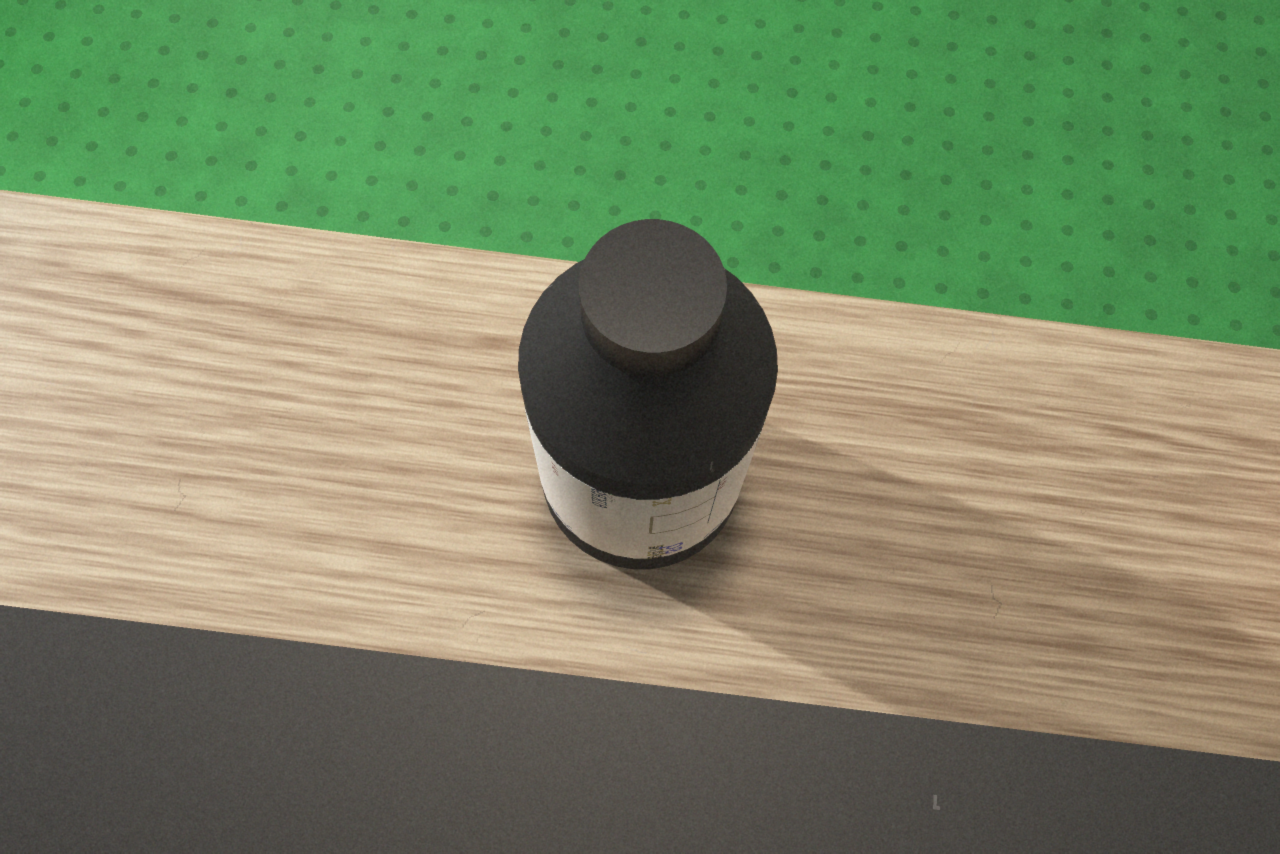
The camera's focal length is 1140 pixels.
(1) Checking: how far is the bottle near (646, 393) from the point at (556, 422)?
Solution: approximately 1.0 inches
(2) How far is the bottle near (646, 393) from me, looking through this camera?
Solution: approximately 9.6 inches
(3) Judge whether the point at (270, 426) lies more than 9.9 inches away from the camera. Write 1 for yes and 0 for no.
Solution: 1
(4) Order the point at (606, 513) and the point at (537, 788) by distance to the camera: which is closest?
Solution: the point at (537, 788)
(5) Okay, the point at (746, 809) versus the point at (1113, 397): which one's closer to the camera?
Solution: the point at (746, 809)
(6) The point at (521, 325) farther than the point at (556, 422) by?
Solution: approximately 4.3 inches
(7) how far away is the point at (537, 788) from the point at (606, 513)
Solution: approximately 6.6 inches
